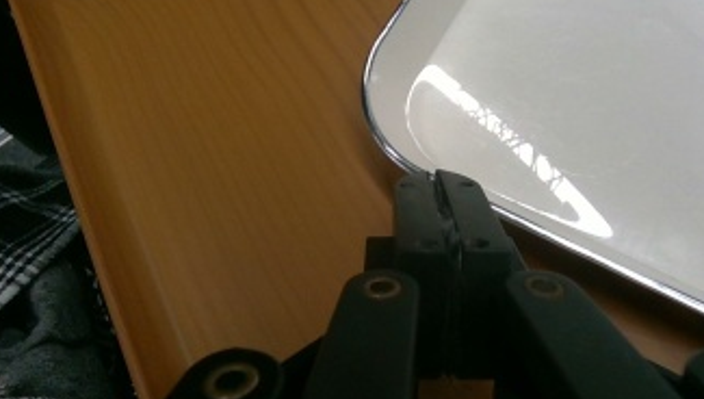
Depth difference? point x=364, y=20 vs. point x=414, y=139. 3.3 cm
